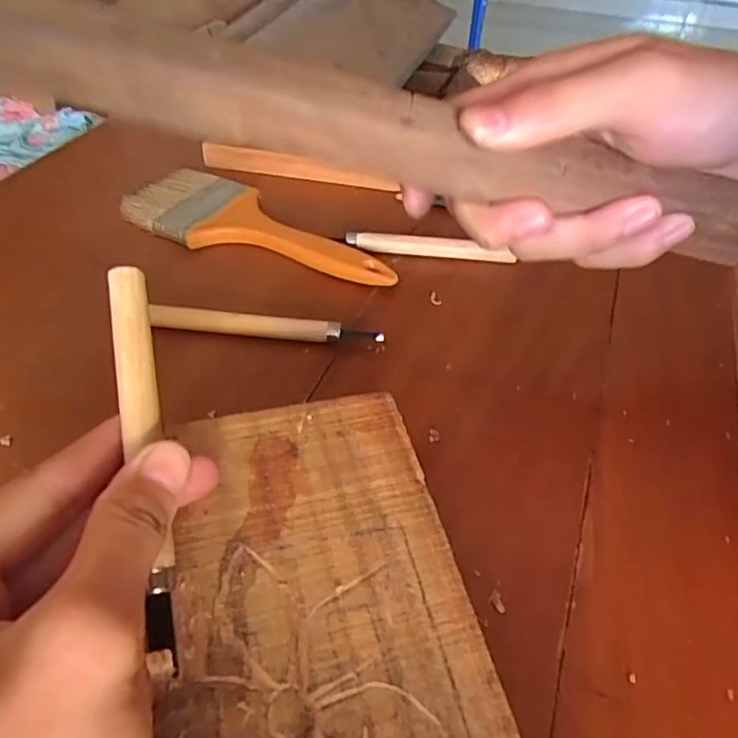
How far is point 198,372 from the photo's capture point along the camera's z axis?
0.313 meters

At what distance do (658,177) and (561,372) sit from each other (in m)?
0.108

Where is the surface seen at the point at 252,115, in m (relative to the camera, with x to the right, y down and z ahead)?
(-0.041, -0.089, 0.202)

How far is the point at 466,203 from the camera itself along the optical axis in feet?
0.753

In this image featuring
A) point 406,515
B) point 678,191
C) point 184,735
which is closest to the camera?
point 184,735

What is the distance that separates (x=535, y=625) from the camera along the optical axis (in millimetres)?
211

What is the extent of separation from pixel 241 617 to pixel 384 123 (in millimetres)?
169

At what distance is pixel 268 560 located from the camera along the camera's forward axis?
182 millimetres

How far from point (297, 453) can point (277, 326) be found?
0.360 ft

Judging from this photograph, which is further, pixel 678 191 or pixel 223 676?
pixel 678 191

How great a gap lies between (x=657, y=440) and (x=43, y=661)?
25.6 centimetres

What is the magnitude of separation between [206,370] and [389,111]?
17.2 cm

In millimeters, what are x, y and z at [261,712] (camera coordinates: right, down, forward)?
(-28, 91, 153)

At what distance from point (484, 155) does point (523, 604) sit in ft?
0.545

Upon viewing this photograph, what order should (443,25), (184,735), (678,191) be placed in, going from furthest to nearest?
(443,25) > (678,191) > (184,735)

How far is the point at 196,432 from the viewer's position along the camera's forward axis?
0.711 ft

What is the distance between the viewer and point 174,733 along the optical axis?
149mm

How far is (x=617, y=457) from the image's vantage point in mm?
265

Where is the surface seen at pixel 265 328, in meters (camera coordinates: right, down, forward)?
(-0.055, -0.021, 0.306)

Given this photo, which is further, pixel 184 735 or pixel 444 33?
pixel 444 33

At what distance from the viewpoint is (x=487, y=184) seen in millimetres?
220

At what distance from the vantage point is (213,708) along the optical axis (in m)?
0.153
